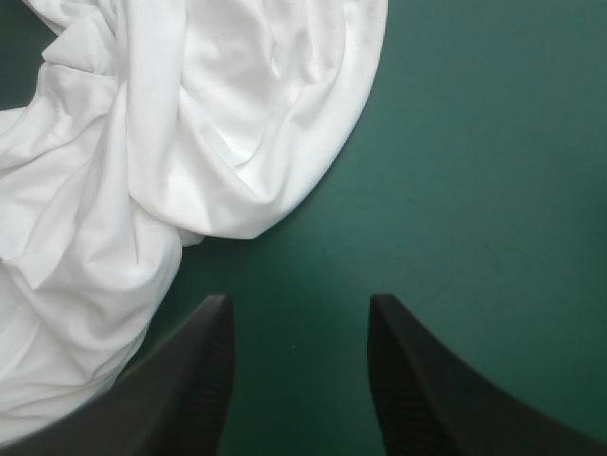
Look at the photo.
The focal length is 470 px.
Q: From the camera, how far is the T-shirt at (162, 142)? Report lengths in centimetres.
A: About 29.6 centimetres.
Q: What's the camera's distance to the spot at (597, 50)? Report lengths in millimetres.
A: 343 millimetres.
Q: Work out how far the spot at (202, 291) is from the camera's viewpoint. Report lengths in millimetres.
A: 324 millimetres, roughly.
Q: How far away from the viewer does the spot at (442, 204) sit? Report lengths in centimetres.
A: It's roughly 32.8 centimetres from the lens.
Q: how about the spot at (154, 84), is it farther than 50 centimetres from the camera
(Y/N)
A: N.
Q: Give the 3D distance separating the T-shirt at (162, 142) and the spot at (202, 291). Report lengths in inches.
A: It's about 4.1 inches.
